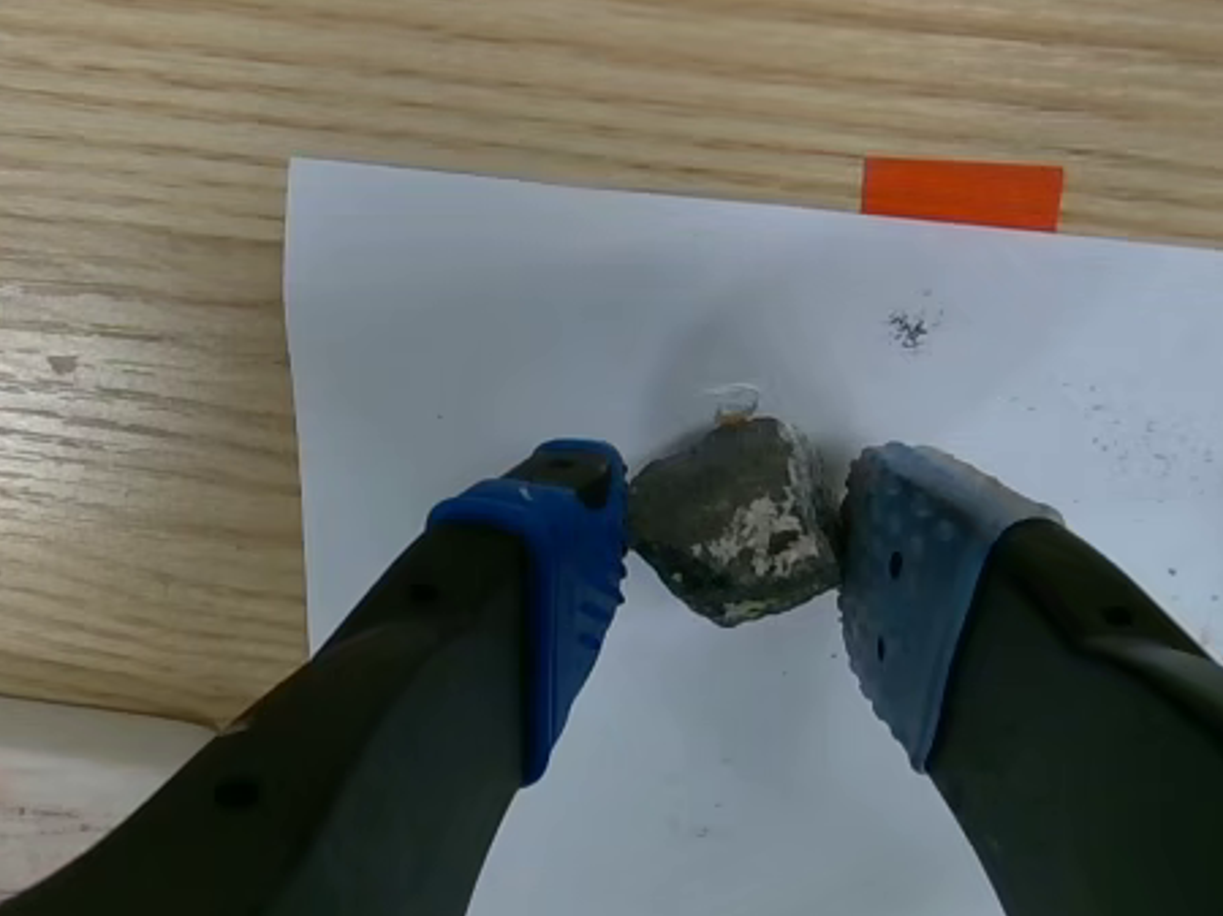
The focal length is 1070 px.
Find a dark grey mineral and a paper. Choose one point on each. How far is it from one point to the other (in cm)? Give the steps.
Dark grey mineral: pixel (735, 515), depth ≈ 12.9 cm
Paper: pixel (735, 909), depth ≈ 15.5 cm
Offset across the image ≈ 5.9 cm
Depth offset = 15.5 − 12.9 = 2.6 cm
Straight-line distance = √(offset across the image² + depth offset²) = √(5.9² + 2.6²) = 6.4 cm
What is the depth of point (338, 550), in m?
0.134
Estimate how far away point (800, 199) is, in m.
0.111
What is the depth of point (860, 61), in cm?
10.5
